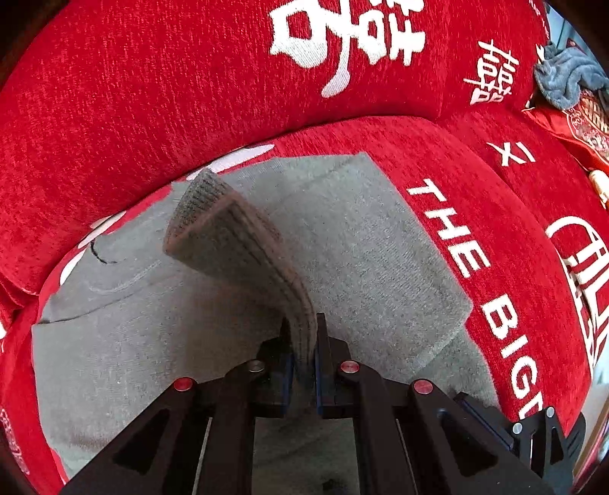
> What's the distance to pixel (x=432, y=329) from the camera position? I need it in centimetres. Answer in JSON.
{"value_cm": 11}
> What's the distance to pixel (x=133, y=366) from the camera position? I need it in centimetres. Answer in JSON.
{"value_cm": 12}
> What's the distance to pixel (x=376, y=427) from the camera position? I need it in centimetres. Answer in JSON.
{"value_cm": 5}
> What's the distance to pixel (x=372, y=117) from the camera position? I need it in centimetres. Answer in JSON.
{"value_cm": 25}
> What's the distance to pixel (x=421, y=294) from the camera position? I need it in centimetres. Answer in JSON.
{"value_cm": 12}
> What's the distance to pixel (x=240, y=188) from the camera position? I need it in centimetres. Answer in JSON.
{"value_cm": 18}
